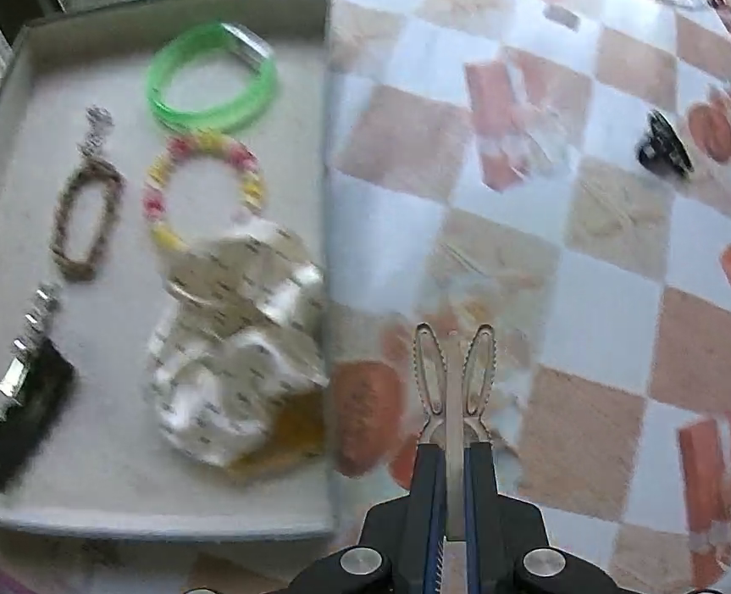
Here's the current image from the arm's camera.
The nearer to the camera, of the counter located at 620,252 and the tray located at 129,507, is the tray.
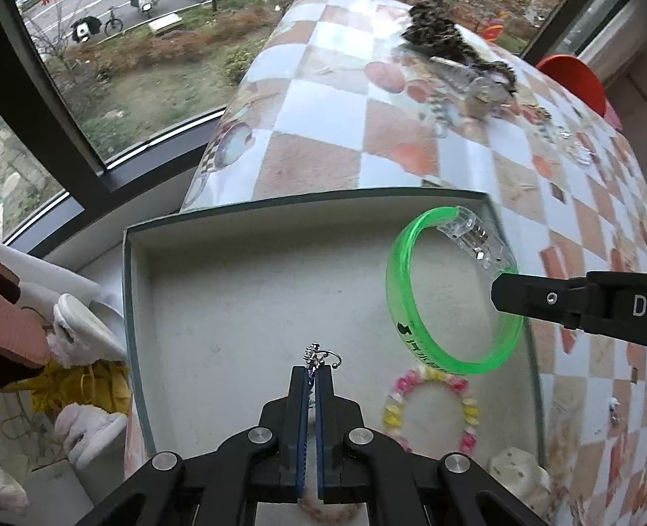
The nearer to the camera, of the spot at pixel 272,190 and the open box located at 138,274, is the open box located at 138,274.
